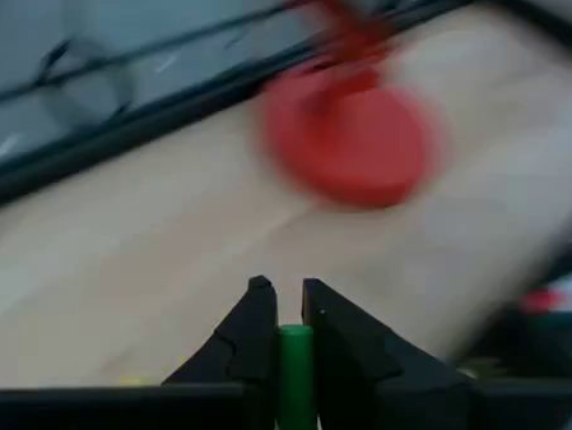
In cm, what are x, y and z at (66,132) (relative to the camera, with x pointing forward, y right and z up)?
(26.2, -14.6, 5.5)

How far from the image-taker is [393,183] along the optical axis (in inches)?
11.83

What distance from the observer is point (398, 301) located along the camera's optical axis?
0.883 feet

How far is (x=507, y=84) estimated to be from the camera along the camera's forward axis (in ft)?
1.512

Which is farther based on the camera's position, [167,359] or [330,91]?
[330,91]

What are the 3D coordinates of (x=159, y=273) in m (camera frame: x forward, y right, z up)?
(0.237, -0.075, -0.035)

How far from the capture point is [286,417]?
0.083 m

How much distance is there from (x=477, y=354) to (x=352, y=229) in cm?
10.7

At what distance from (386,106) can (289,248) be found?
151mm

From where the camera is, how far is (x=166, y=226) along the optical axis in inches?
10.10

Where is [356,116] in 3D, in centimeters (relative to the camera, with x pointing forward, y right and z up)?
(32.5, 5.3, 7.5)

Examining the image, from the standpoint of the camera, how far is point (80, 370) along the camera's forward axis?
196 millimetres

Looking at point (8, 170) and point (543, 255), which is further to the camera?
point (543, 255)

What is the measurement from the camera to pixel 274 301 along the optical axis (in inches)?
3.57

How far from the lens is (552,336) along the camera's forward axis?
25.2 cm

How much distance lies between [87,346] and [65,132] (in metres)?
0.143

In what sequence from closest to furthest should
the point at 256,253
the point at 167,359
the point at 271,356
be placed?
the point at 271,356 → the point at 167,359 → the point at 256,253

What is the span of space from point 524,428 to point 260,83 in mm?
339

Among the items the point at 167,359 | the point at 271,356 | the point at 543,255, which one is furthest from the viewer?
the point at 543,255

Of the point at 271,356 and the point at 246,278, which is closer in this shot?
the point at 271,356

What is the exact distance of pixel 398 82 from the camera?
41.8 centimetres

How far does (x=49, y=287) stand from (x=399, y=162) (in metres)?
0.246

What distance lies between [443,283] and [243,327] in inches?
9.47
